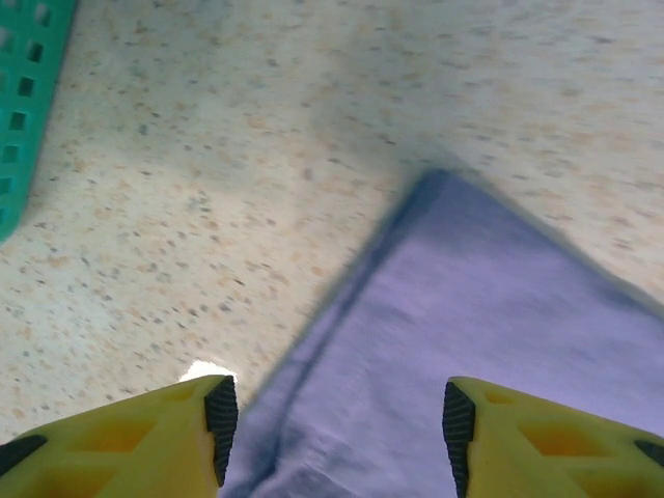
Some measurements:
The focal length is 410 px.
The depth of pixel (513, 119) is 13.1 cm.
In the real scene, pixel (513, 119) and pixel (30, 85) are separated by 15.3 cm, point to point.
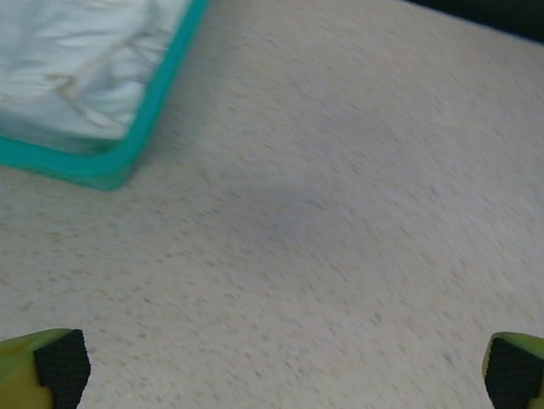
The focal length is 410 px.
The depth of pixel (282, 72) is 43.2 cm.
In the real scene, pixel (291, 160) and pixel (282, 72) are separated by 10.9 cm, point to point.
